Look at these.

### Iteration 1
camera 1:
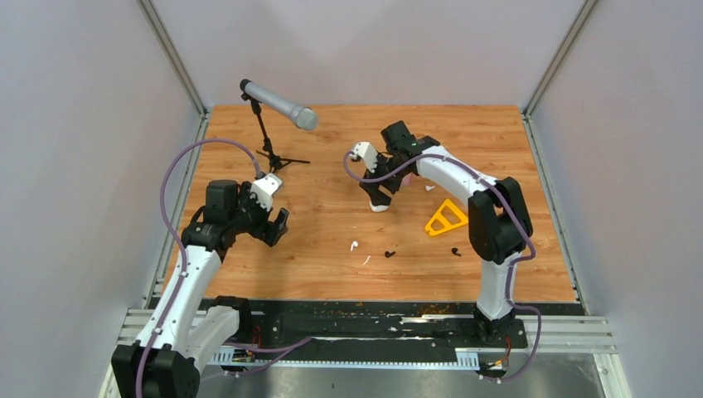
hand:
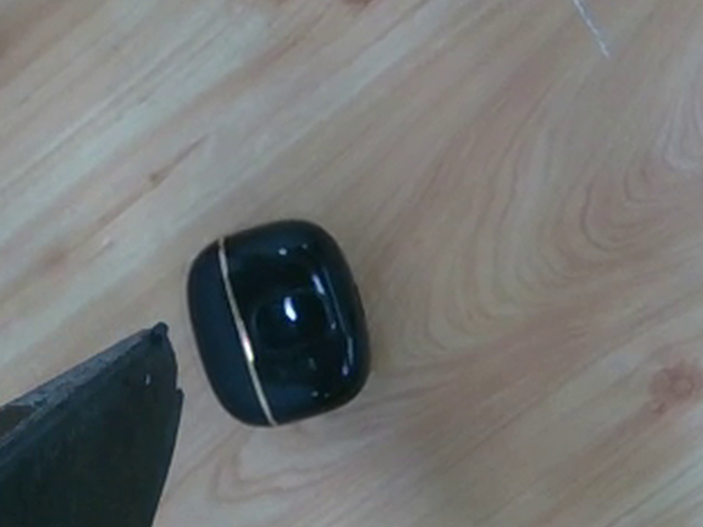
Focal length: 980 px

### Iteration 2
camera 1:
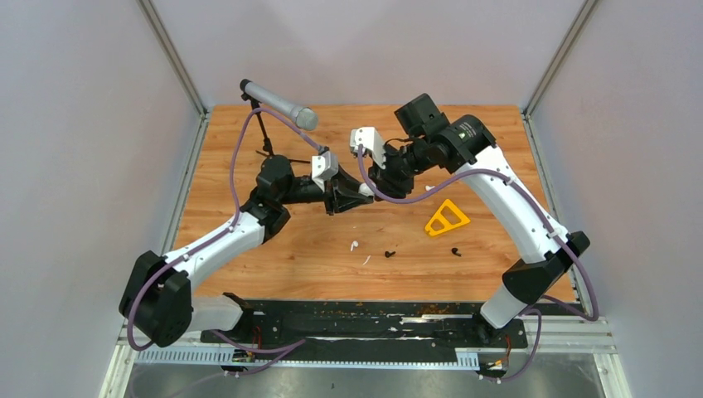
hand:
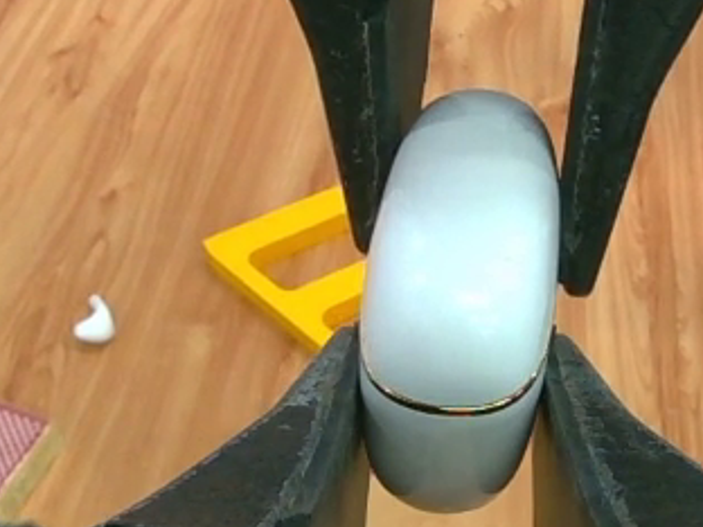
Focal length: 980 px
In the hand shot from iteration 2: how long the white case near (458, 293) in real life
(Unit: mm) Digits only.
54

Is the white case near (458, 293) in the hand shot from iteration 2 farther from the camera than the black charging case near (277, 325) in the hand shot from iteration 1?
No.

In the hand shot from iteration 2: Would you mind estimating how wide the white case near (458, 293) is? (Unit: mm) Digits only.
22

